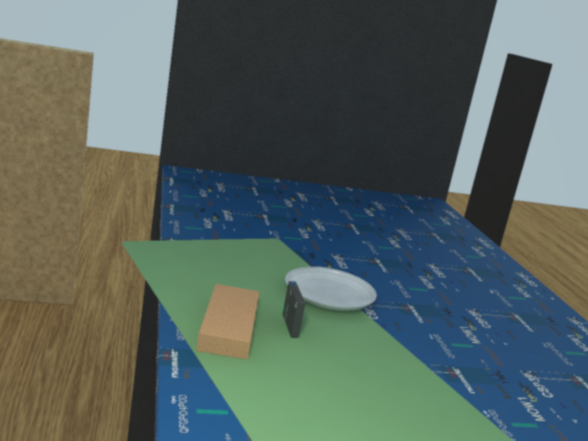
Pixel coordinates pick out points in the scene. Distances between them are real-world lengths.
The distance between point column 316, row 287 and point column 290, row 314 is 165 millimetres.
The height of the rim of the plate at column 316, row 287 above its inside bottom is 13 millimetres.
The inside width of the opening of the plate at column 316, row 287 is 145 millimetres.
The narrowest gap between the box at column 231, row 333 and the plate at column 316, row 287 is 66 millimetres.
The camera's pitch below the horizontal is 18 deg.
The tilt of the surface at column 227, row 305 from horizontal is 0 deg.
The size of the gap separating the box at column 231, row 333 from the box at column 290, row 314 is 39 millimetres.
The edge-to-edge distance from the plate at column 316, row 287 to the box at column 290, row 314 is 37 millimetres.
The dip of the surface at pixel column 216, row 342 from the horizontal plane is 90 deg.
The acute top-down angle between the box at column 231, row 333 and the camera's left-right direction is 88 deg.
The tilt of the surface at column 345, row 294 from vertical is 90 deg.
